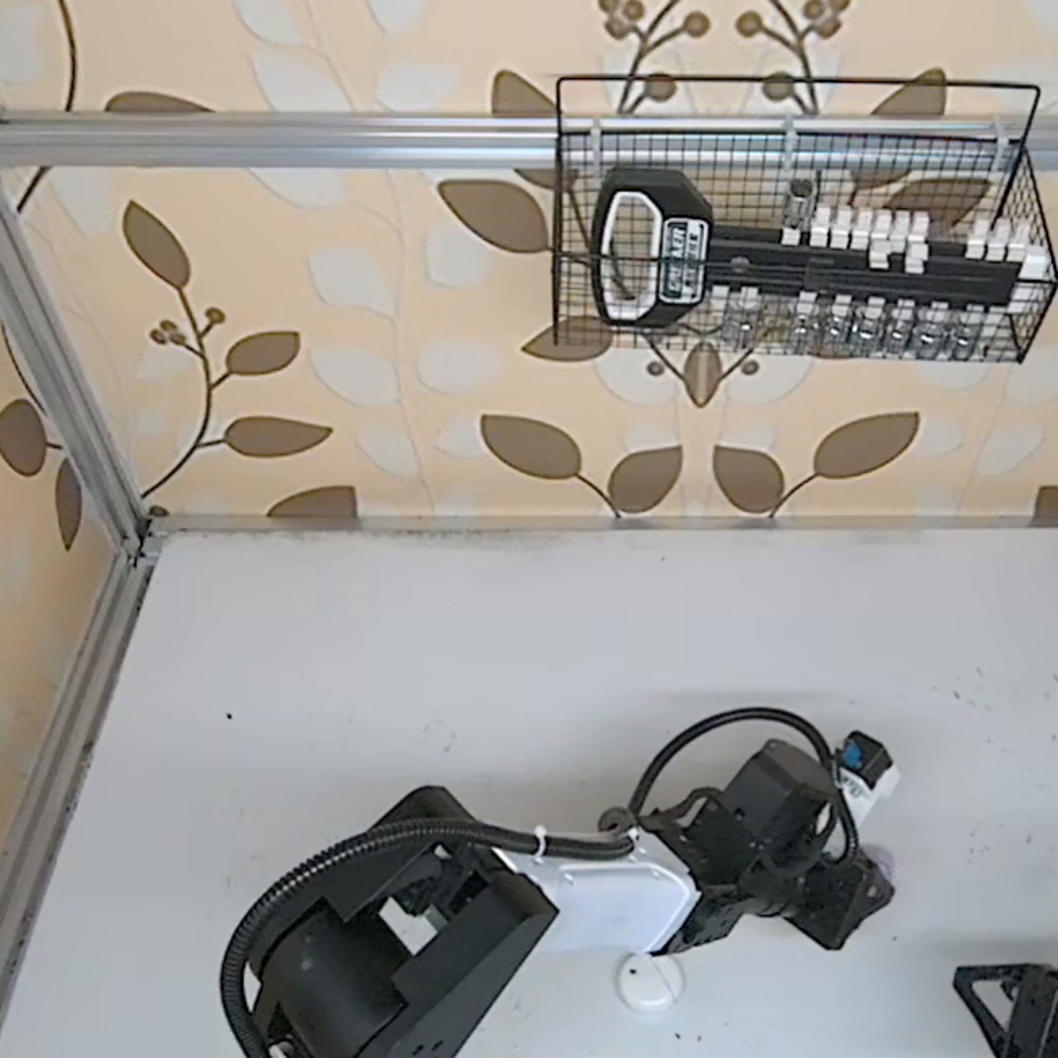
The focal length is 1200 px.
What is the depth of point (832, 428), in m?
1.17
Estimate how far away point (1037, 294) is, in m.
0.85
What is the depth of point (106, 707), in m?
1.11
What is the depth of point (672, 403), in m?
1.15
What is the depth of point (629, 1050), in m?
0.89
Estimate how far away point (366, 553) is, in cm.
121.7
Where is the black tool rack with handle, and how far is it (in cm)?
(660, 252), 84.7 cm
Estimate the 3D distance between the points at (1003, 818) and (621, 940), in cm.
46.8
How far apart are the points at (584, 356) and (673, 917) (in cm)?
60.7
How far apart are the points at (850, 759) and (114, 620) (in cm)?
77.7
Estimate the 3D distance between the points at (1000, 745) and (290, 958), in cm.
70.9
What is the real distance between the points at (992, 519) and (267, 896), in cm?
95.8
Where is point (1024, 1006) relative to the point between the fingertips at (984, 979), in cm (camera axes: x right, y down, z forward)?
-0.2, -0.8, -8.7
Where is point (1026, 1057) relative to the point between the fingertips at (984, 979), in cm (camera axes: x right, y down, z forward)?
-0.7, 1.6, -10.6
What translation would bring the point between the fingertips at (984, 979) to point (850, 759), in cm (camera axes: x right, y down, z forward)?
-8.0, -14.2, 5.0
